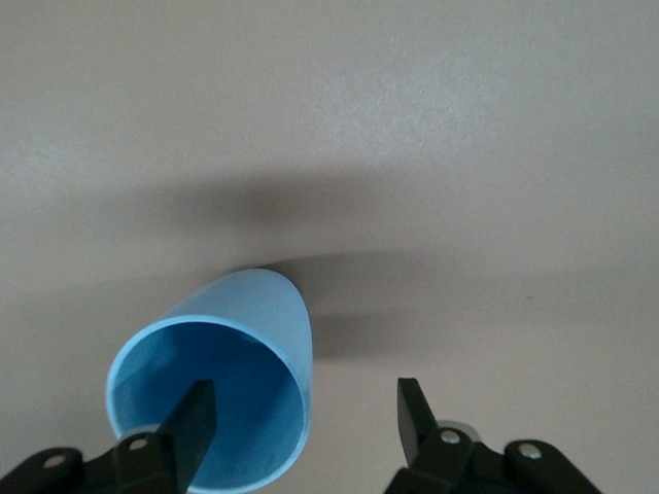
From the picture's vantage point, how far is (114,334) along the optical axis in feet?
0.864

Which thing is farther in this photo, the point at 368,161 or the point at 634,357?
the point at 634,357

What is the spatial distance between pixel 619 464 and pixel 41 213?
1.376ft

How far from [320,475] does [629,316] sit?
23.4cm

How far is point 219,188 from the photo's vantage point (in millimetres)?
239

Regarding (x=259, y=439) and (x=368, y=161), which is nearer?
(x=259, y=439)

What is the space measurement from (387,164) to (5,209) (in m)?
0.237

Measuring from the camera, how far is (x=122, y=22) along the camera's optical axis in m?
0.219

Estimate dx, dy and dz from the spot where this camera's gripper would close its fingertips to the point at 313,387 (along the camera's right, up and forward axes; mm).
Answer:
(-2, -34, 105)

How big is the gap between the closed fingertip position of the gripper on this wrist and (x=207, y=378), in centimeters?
8.3

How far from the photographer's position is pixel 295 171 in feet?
0.773

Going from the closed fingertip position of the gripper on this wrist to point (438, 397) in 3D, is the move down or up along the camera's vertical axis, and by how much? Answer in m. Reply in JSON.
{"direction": "down", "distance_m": 0.041}

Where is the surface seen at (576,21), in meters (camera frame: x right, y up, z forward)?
(0.131, 0.123, 0.212)

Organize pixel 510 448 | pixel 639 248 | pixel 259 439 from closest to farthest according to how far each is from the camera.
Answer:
pixel 510 448 < pixel 259 439 < pixel 639 248

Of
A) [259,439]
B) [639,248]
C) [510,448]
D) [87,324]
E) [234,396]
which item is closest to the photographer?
[510,448]

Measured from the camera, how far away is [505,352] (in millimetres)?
259

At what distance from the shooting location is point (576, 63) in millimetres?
217

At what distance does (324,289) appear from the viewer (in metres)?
0.252

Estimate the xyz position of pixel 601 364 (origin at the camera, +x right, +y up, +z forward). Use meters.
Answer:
(0.177, -0.076, 0.259)

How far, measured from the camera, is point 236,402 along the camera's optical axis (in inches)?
8.40

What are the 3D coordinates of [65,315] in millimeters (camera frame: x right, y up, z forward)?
(-177, -44, 261)

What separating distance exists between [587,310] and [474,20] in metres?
0.187

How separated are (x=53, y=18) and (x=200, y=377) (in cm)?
21.5

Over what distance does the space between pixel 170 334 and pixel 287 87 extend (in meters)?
0.148

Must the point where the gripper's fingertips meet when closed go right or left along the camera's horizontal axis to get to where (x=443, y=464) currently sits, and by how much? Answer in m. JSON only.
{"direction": "right", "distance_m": 0.038}

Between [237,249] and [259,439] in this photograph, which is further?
[237,249]

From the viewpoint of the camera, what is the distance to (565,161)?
0.753ft
